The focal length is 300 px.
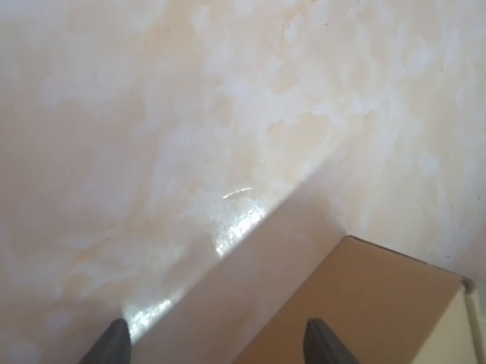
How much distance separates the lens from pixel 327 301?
13.4cm

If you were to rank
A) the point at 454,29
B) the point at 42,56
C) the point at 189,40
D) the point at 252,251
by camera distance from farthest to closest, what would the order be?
the point at 454,29 → the point at 252,251 → the point at 189,40 → the point at 42,56

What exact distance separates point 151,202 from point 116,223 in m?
0.01

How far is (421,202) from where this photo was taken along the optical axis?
0.629 feet

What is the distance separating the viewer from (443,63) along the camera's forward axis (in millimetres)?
181

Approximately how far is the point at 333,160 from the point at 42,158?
11.6 centimetres

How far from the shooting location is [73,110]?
0.256ft

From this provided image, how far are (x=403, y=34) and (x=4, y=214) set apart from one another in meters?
0.18

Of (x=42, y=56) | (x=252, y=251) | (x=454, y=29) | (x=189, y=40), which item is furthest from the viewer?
(x=454, y=29)

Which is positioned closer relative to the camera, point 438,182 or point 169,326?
point 169,326

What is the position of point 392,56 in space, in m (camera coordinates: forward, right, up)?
(0.153, 0.074, 0.058)

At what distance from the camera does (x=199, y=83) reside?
9.8 centimetres

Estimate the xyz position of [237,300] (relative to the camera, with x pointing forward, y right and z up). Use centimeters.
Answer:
(12.4, -0.3, -4.5)

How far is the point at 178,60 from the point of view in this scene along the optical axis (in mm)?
92

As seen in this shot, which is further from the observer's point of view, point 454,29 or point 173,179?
point 454,29

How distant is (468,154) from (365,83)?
0.12m

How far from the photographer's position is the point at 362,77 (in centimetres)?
14.3

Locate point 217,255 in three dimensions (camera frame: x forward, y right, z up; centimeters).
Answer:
(11.4, -1.0, -2.6)

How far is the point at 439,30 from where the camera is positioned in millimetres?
172

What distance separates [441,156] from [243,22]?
0.16m

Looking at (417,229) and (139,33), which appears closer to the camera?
(139,33)

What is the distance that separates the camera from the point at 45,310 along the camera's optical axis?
0.08 m

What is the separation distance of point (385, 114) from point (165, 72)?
0.385 ft
